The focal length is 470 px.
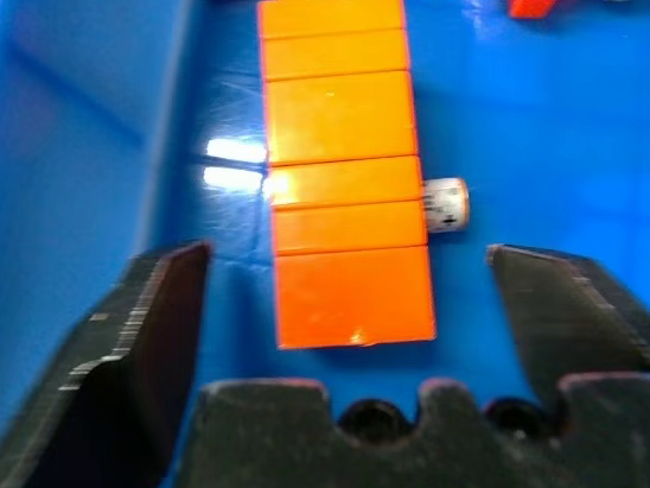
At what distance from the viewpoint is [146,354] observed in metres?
0.063

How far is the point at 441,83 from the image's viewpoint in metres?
0.124

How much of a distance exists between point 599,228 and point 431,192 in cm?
4.6

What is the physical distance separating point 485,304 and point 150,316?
0.257 feet

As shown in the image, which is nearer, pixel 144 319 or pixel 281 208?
pixel 144 319

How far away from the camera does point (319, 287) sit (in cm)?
8.9

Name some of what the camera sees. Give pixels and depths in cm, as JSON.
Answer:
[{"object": "long orange brick", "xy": [343, 165], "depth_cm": 9.3}, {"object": "battery", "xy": [446, 204], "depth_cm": 10.7}]

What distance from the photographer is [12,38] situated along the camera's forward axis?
7.0 centimetres

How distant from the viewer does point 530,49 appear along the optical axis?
0.414 feet

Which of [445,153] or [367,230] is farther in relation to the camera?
[445,153]

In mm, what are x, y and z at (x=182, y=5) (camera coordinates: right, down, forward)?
(-37, -62, 121)

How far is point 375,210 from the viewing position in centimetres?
9.2

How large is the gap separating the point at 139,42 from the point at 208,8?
0.028 meters

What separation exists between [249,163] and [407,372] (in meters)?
0.064

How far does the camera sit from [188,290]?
0.086m

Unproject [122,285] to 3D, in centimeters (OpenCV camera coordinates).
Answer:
(-3.1, 0.6, 7.2)

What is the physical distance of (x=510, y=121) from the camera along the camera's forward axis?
0.123 m

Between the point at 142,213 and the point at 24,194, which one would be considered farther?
the point at 142,213
